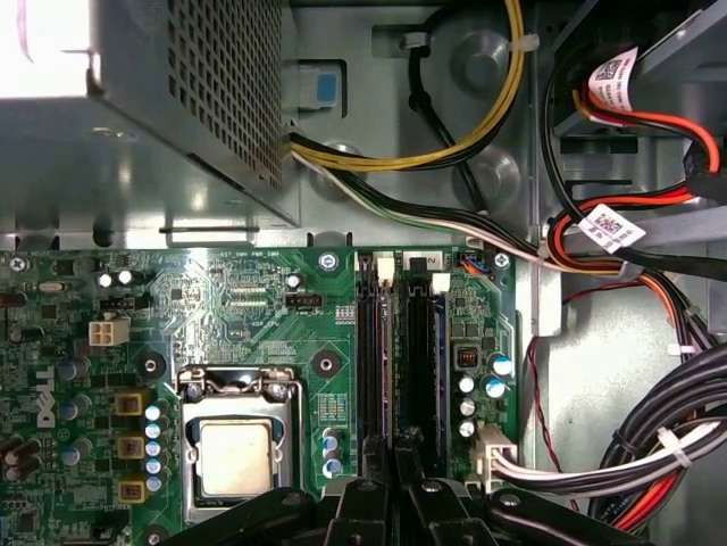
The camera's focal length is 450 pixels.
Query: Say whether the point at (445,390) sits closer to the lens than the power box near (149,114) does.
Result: Nope.
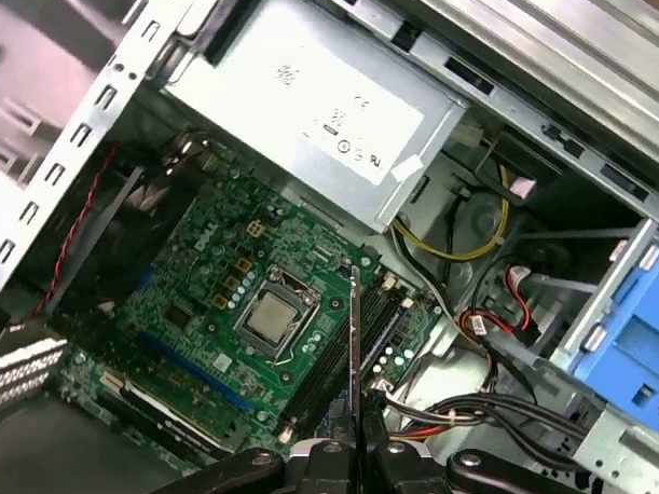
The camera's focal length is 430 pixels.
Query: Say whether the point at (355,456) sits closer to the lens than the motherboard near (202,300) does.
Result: Yep.
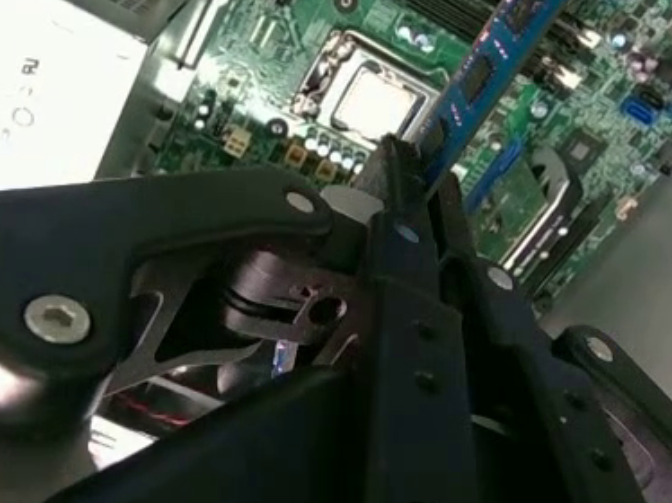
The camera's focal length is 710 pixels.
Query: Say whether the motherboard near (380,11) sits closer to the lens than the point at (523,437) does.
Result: Nope.
